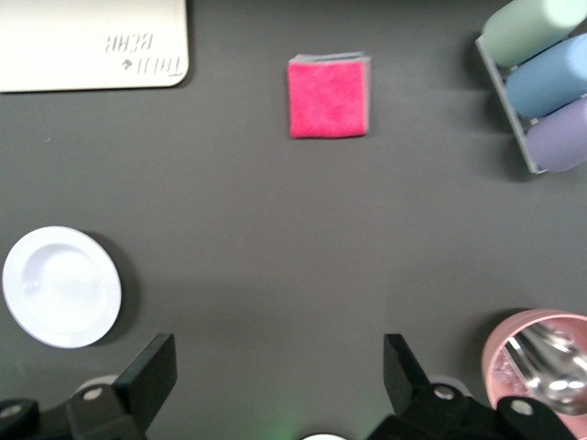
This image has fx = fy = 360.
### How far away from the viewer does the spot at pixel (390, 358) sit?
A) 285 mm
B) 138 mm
B

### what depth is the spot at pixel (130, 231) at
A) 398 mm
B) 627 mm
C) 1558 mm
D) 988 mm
B

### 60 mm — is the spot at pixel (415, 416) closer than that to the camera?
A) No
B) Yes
A

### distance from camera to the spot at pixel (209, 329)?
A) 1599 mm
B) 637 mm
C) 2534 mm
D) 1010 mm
B

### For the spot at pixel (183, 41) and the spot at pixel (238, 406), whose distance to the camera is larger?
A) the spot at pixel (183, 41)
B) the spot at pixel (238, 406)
B

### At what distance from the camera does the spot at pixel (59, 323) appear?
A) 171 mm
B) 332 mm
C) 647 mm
C

